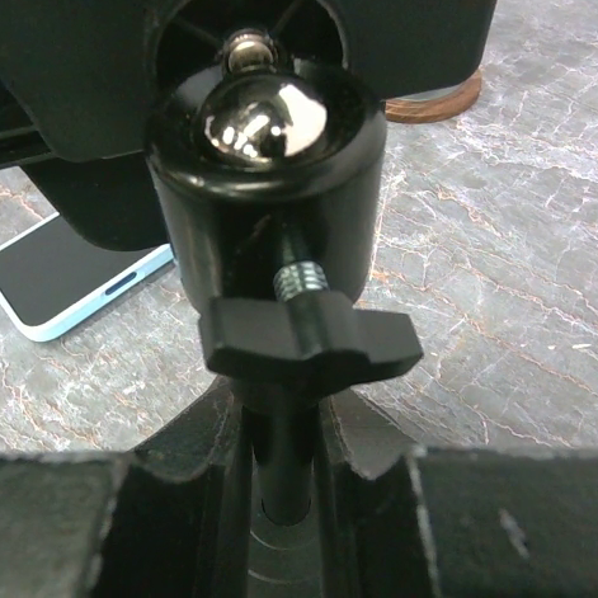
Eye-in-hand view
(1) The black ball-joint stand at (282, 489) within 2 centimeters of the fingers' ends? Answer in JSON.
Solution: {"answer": false}
